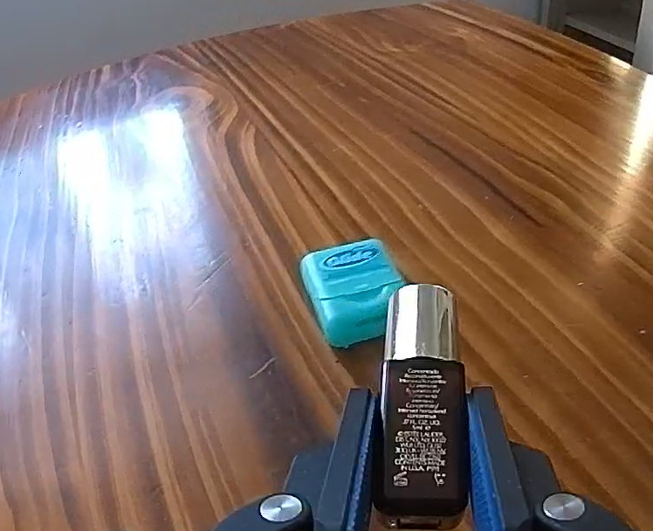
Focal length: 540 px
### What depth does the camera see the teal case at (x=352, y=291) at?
221 mm

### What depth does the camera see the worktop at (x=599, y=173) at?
311 mm

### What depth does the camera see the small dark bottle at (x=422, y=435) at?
108 mm

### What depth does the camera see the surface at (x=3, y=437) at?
196 mm

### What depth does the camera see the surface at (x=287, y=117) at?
398 mm

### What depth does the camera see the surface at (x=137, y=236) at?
296 mm

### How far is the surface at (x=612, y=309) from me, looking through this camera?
223 mm

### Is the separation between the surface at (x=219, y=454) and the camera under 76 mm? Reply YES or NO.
NO

